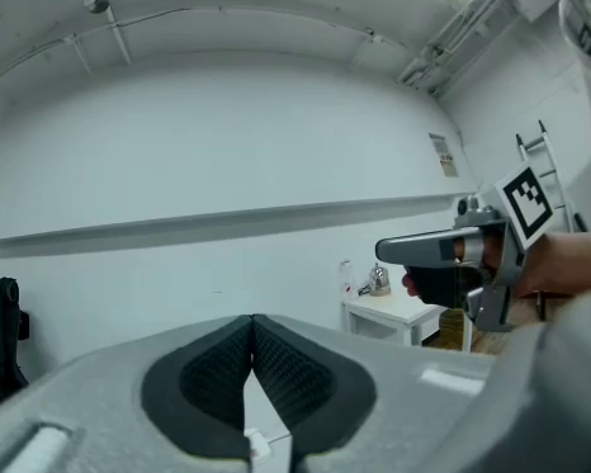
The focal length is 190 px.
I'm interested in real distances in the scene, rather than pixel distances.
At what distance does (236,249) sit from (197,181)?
0.519 metres

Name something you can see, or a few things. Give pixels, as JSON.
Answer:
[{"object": "strip", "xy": [256, 445]}]

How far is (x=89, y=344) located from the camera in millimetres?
778

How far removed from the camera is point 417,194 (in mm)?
1695

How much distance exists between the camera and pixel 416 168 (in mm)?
1756

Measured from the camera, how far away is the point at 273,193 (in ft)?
4.001

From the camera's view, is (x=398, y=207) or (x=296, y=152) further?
(x=398, y=207)

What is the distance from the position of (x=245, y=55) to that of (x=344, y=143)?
126.8 cm

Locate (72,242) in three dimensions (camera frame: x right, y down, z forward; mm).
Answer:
(-1611, 81, 821)

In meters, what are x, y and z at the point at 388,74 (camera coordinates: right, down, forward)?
(1.297, -1.995, 1.929)

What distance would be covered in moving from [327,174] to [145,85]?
5.518 ft

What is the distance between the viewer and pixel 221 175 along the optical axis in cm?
111.9

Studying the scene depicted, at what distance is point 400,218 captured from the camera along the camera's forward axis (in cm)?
175.6

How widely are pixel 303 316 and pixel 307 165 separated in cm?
107.5

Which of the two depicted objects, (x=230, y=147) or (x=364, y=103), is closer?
(x=230, y=147)

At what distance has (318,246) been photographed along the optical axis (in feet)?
4.732

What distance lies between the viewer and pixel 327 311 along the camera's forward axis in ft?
4.582
